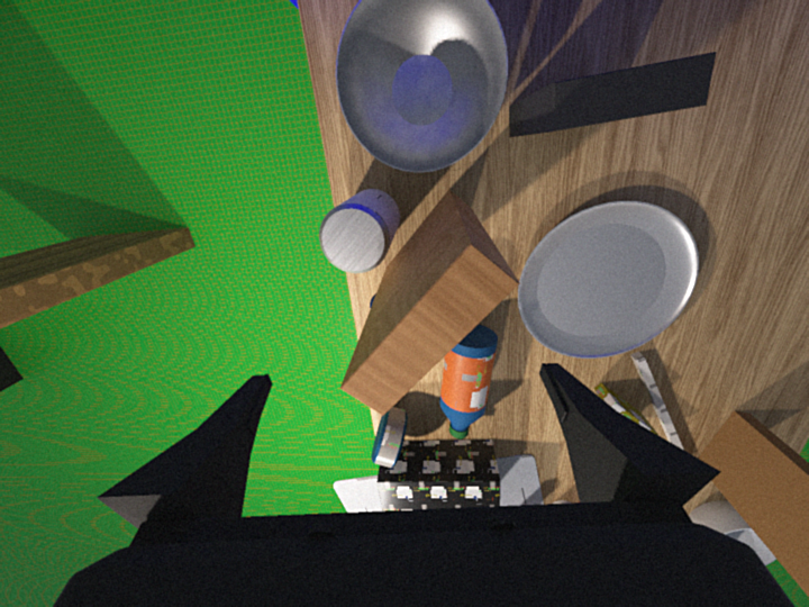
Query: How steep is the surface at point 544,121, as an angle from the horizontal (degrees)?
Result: 90°
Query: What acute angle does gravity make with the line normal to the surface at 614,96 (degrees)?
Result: 0°
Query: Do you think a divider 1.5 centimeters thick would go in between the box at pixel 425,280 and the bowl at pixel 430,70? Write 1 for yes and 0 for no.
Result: 1
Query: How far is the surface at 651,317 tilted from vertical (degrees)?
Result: 70°
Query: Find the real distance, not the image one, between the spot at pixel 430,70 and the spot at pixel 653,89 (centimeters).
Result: 21.1 centimeters
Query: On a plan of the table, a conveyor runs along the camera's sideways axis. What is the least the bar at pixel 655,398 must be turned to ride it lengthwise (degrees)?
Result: 57°
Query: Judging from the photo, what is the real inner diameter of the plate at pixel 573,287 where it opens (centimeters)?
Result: 20.8 centimeters
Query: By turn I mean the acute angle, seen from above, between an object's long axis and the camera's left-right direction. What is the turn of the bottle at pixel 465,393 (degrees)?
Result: 88°
